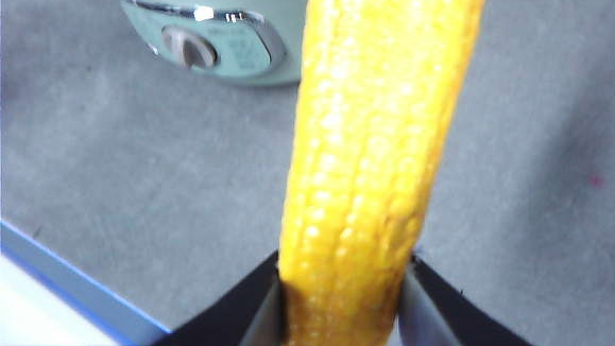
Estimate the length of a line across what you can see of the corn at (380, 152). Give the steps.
Physical span ≈ 3.1 cm
Endpoints: (294, 143), (438, 159)
Span in the image = √((438 − 294)² + (159 − 143)²) = 145 px
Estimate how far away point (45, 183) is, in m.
0.415
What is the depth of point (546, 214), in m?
0.355
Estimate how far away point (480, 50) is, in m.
0.408
